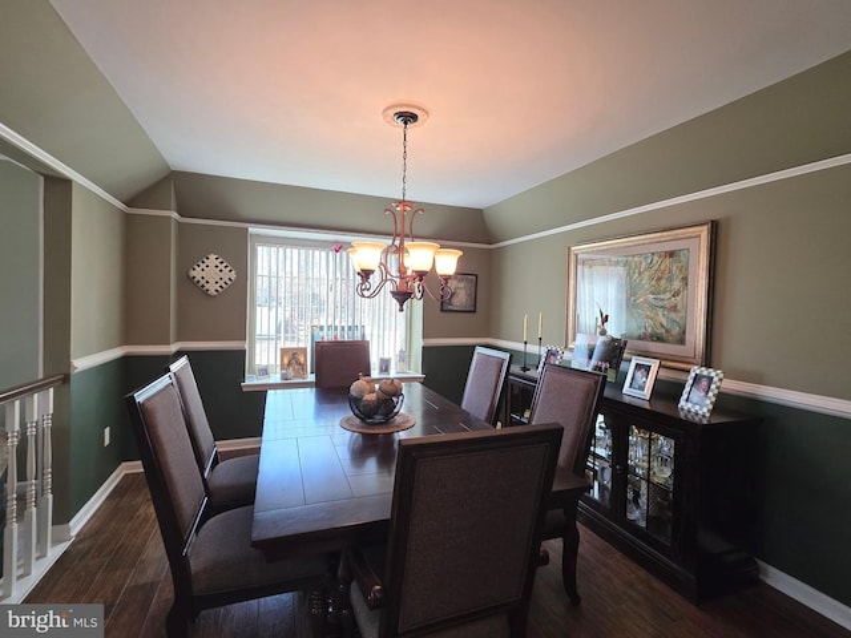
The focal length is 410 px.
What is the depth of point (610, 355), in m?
2.82
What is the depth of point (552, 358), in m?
3.29
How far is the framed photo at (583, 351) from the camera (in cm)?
306.4
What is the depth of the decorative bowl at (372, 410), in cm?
208.0
